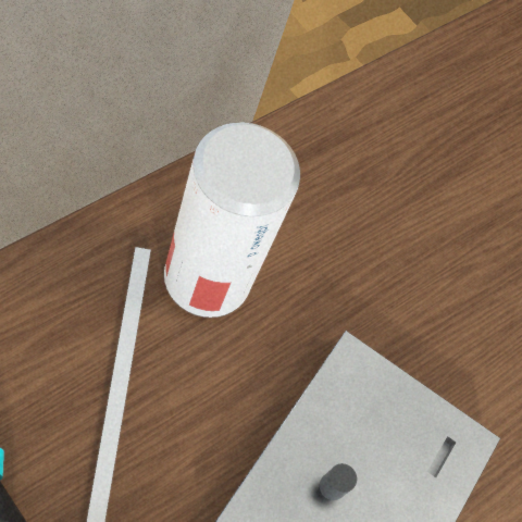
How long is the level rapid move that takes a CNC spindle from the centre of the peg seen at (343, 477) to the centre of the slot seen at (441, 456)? roughly 7 centimeters
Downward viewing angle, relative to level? roughly 61°
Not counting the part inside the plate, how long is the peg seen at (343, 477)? roughly 2 centimeters
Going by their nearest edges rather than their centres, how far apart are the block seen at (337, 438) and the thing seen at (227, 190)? roughly 6 centimeters
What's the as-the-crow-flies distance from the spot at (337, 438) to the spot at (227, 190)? roughly 16 centimeters
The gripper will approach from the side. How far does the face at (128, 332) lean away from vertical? roughly 90°
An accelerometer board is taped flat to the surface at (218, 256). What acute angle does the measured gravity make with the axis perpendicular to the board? roughly 90°
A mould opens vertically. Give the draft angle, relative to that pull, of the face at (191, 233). roughly 0°
